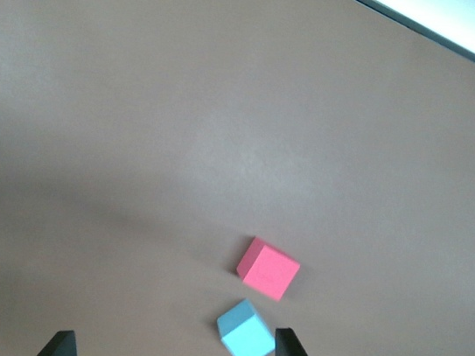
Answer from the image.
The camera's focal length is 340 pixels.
(1) Does the width of the pink block at (x=268, y=270) exceed 60 millimetres?
Solution: yes
(2) Where along the depth axis is the pink block at (x=268, y=270), counting from the camera? (Unit: millimeters) A rough figure will do. Digits only.
Solution: 461
